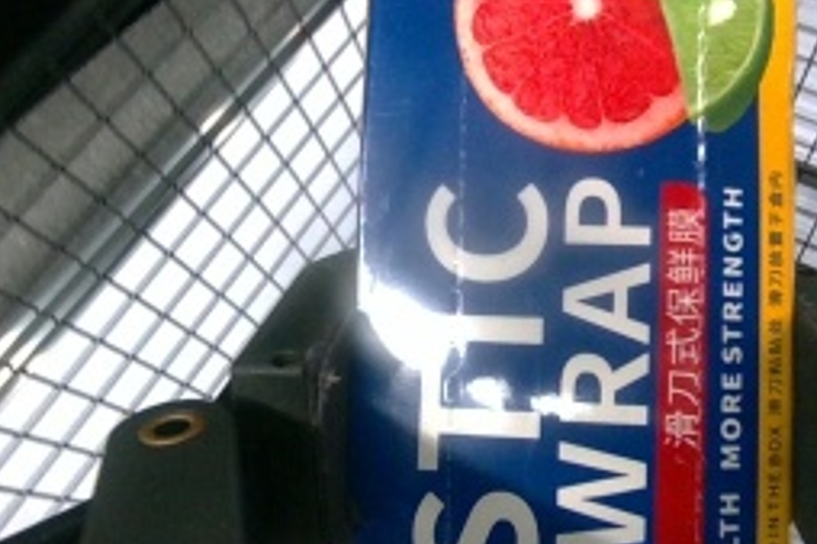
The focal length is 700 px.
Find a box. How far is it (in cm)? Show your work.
Location: (567, 423)
Opposite edges: (362, 266), (790, 271)
Size in pixels = sqrt((790 - 362)^2 + (271 - 266)^2) = 428 px
Actual size ≈ 4.5 cm
Depth = focal length * actual size / size in pixels = 700 * 4.5 / 428 = 7.4 cm
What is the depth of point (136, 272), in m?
0.284
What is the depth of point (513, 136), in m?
0.073
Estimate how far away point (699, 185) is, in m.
0.072
